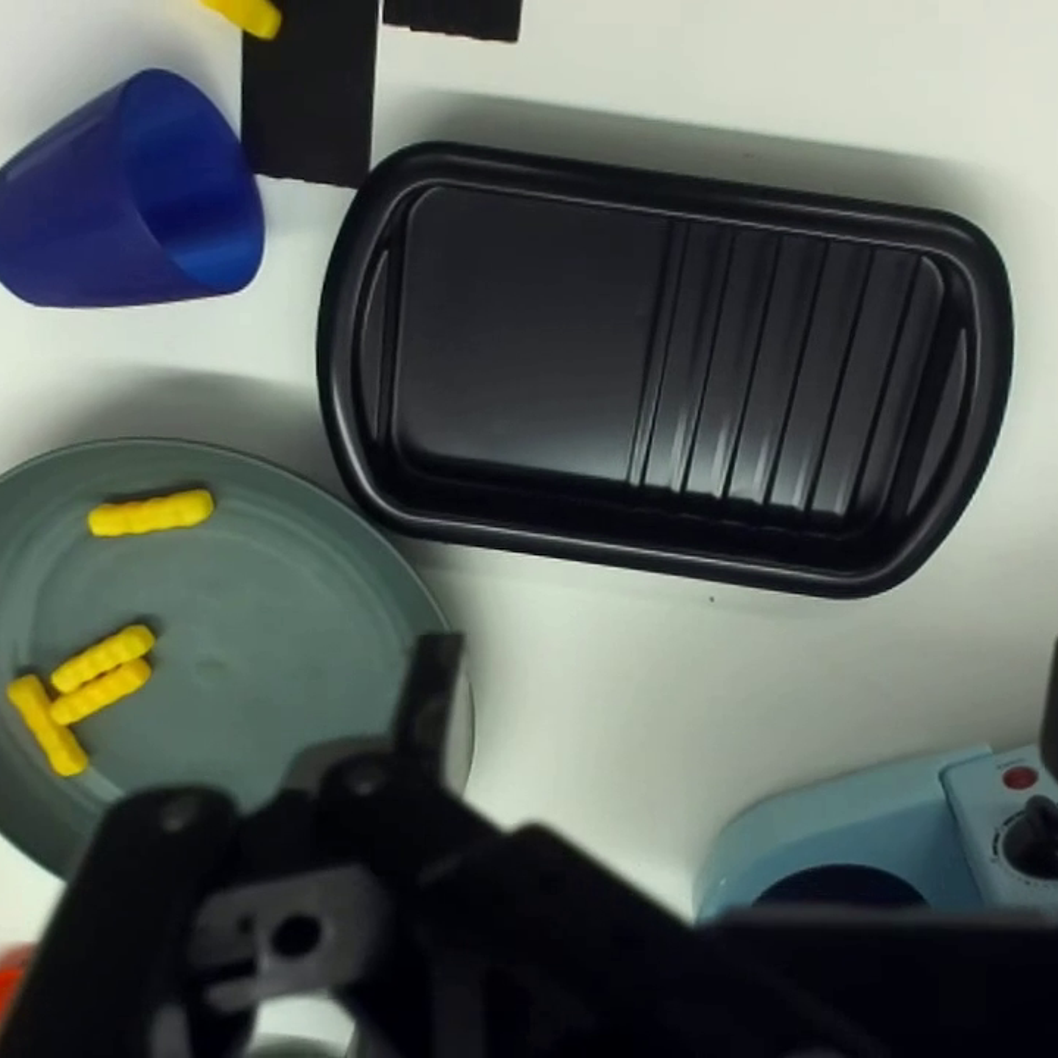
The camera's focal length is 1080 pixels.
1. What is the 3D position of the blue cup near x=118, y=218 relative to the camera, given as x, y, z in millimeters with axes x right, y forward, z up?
(-144, 367, 107)
